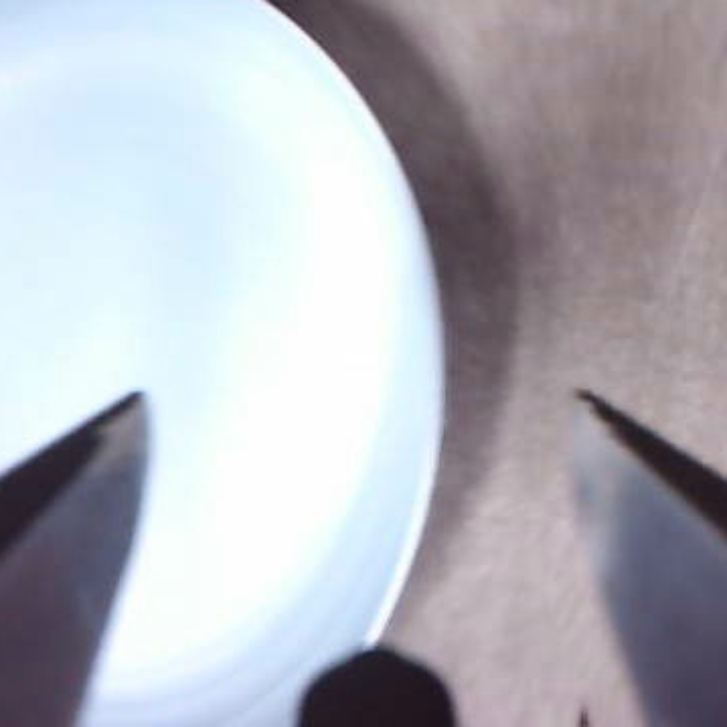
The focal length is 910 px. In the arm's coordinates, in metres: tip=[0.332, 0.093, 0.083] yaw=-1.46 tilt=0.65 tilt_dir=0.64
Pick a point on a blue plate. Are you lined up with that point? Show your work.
Blue plate: at (84, 302)
Where the gripper would land, going straight down: (478, 411)
Offset right in the picture: about -0.107 m
Offset up in the picture: about 0.027 m
Picture right, in the arm's axes = (cos(yaw), sin(yaw)) = (cos(-1.46), sin(-1.46)) = (0.111, -0.994)
Picture up, in the arm's axes = (-sin(yaw), cos(yaw)) = (0.994, 0.111)
Move = offset right * picture right + offset up * picture up = -0.107 * (0.111, -0.994) + 0.027 * (0.994, 0.111) = (0.015, 0.109) m
Goal = tip + move = (0.332, 0.093) + (0.015, 0.109) = (0.347, 0.202) m
Length of the move = sqrt(0.015^2 + 0.109^2) = 0.110 m
Lined up (within 0.02 m)? 0.110 >= 0.02, so no
